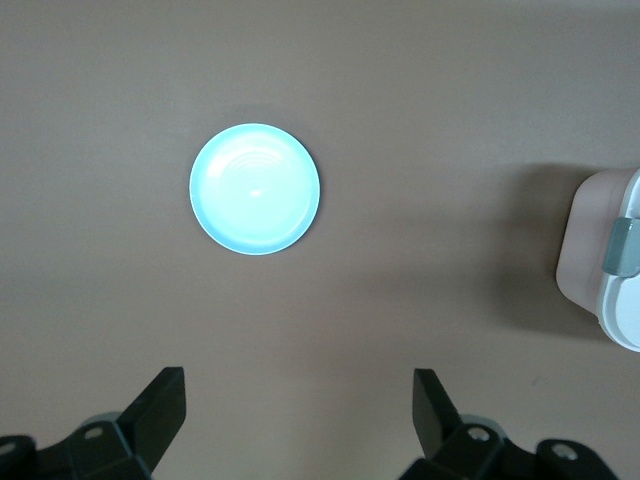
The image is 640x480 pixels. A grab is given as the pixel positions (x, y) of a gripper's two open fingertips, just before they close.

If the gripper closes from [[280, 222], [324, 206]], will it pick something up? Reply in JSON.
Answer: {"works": false, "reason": "slips"}

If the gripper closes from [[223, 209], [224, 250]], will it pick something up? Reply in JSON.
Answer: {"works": false, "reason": "slips"}

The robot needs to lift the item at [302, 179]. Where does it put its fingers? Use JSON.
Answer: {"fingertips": [[247, 118], [253, 172]]}

